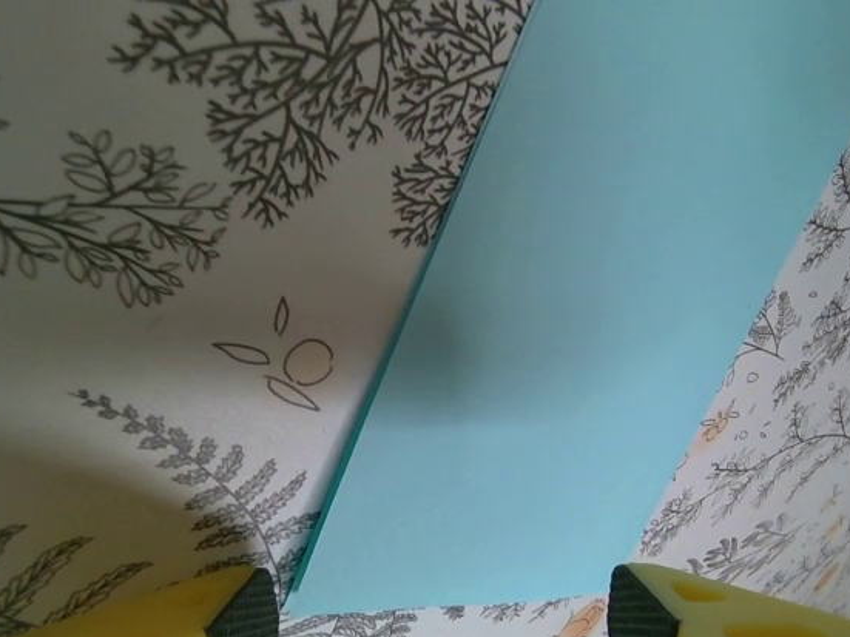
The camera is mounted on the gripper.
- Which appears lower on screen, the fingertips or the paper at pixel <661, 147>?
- the fingertips
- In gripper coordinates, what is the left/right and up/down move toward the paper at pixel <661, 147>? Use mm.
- right 38 millimetres, up 62 millimetres
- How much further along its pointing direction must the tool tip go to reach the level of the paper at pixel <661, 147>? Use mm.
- 40 millimetres
